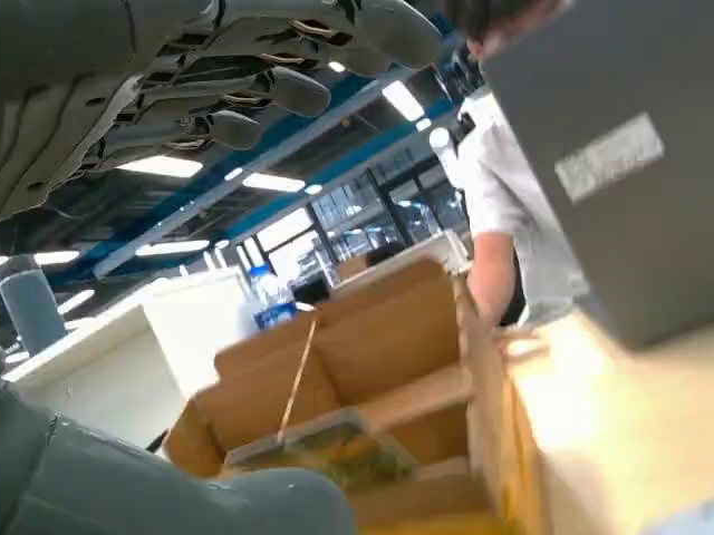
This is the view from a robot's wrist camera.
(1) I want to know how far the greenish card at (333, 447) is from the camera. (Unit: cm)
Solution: 17.1 centimetres
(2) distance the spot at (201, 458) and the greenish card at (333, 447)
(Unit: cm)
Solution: 20.2 centimetres
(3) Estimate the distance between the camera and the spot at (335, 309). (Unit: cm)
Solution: 34.1 centimetres
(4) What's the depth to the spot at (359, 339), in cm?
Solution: 32.7 centimetres
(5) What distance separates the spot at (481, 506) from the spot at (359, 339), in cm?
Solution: 16.6 centimetres
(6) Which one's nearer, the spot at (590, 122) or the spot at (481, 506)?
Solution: the spot at (481, 506)
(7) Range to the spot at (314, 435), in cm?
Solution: 16.7 centimetres
